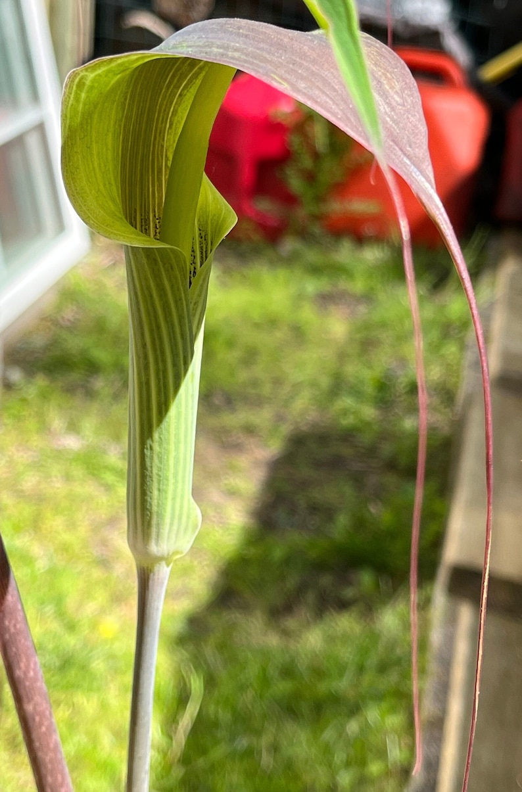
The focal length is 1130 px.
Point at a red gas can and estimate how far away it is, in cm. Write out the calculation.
Position in the image: (444, 150)
Opposite edges: (365, 236), (467, 83)
Span in the image = √((467 − 365)² + (236 − 83)²) = 184 px
Physical span ≈ 34.0 cm
Depth = focal length × physical span ÷ span in the image = 1130 × 34.0 ÷ 184 = 208.8 cm
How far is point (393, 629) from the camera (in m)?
1.381
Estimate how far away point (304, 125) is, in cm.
210.6
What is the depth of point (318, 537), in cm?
151.3
